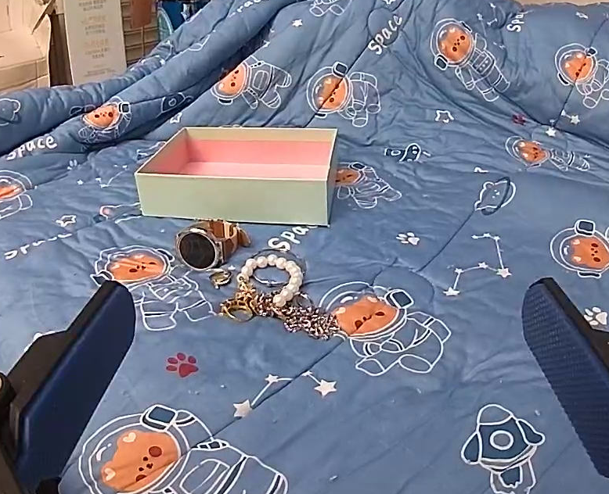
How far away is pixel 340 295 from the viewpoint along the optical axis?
380 mm

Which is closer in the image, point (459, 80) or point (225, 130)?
point (225, 130)

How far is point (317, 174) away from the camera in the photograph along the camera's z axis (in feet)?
1.88

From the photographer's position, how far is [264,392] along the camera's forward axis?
0.956 ft

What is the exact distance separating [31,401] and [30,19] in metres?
1.69

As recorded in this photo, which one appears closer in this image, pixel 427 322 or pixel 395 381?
pixel 395 381

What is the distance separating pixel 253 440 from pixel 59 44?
4.996 ft

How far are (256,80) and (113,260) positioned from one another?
35.6cm

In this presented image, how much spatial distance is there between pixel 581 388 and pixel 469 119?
2.025 ft

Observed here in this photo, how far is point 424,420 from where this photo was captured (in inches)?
10.58

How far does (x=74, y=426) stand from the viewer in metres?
0.08

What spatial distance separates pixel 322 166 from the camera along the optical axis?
1.935ft

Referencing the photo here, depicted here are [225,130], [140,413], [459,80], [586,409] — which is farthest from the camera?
[459,80]

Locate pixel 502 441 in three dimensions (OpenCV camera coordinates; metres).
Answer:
(0.109, 0.117, 0.246)

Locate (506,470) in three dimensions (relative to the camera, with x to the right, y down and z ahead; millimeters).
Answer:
(106, 128, 228)

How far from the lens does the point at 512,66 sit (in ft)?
1.98

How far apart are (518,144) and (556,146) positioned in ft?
0.19

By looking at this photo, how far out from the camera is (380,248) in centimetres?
43.3

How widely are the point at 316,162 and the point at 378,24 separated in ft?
0.77

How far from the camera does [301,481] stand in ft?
0.77

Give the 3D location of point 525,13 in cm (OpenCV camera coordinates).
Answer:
(35.4, -35.7, 63.9)

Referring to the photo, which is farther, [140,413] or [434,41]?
[434,41]

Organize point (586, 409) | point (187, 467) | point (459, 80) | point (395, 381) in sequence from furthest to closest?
point (459, 80) → point (395, 381) → point (187, 467) → point (586, 409)
